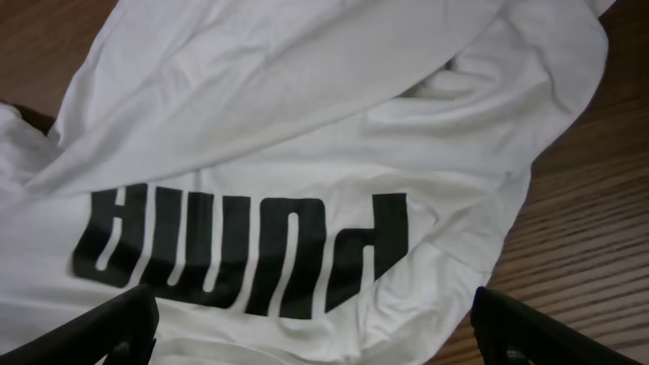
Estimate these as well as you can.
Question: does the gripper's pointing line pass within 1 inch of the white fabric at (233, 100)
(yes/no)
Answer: No

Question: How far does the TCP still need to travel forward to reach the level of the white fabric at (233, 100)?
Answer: About 16.6 centimetres, forward only.

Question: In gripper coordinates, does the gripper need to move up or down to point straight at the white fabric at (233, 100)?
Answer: Move the gripper up.

